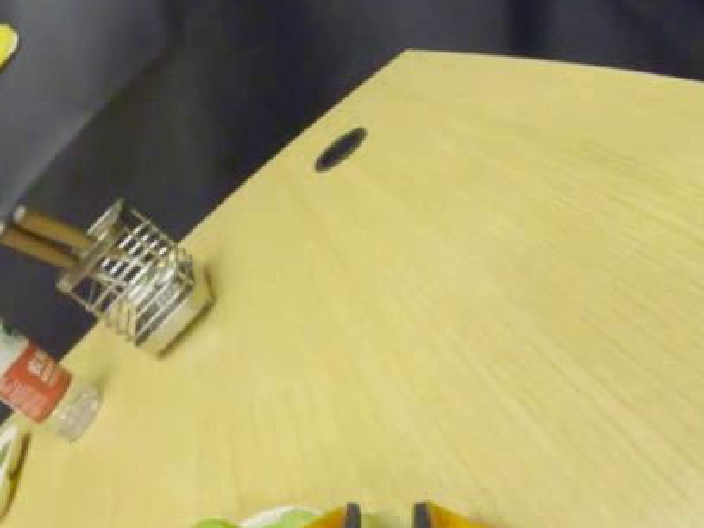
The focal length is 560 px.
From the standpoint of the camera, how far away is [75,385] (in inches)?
16.92

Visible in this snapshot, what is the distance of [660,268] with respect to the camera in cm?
18.4

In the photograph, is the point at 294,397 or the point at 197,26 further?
the point at 197,26

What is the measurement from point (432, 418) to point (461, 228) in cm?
12.5

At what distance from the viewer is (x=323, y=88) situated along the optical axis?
74.2 cm

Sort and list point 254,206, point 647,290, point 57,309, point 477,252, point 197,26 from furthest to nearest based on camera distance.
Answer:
1. point 57,309
2. point 197,26
3. point 254,206
4. point 477,252
5. point 647,290

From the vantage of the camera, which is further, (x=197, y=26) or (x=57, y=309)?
(x=57, y=309)

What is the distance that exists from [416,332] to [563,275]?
0.239ft

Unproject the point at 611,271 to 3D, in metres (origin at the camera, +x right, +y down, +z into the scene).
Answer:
(0.100, 0.004, 0.199)

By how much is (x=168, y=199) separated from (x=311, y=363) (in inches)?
21.27

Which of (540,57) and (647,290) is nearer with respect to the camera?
(647,290)

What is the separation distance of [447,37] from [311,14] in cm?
20.0

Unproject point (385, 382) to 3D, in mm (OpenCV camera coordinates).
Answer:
(14, 59, 239)

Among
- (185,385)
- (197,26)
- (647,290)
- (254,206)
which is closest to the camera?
(647,290)

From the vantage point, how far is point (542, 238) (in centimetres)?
24.0

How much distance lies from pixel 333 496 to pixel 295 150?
0.481 metres

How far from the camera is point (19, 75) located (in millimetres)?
619

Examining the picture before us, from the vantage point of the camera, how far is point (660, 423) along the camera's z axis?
142 mm

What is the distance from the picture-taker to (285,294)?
36.1 centimetres

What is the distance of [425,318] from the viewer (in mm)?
253

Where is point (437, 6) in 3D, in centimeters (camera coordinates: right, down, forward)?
(11.5, -42.5, 71.1)

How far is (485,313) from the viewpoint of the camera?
229 millimetres

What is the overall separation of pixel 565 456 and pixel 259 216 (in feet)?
1.340
